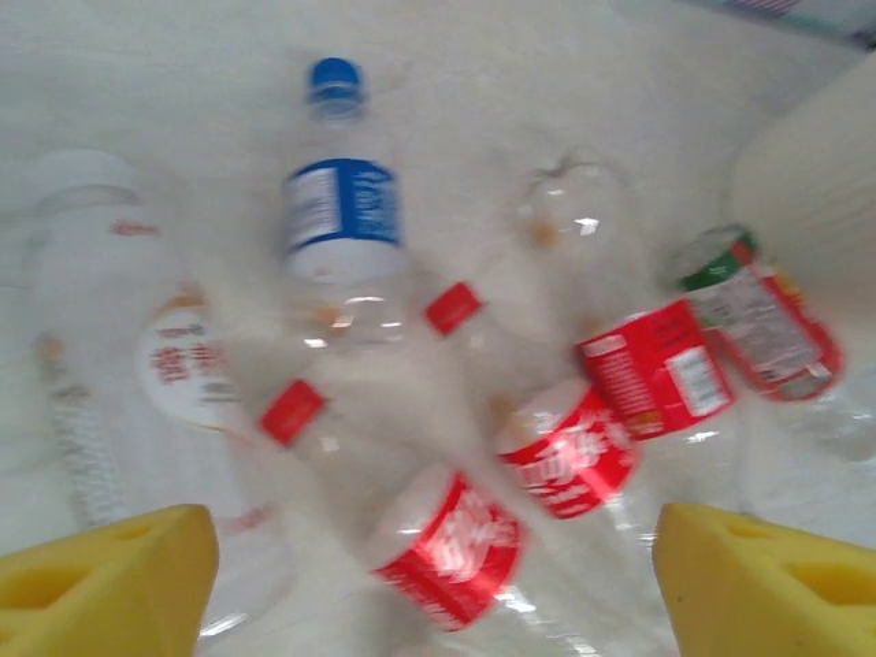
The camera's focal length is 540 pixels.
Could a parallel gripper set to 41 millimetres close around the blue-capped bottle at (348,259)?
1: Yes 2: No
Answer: 2
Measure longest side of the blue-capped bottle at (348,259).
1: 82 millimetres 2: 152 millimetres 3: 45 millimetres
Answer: 2
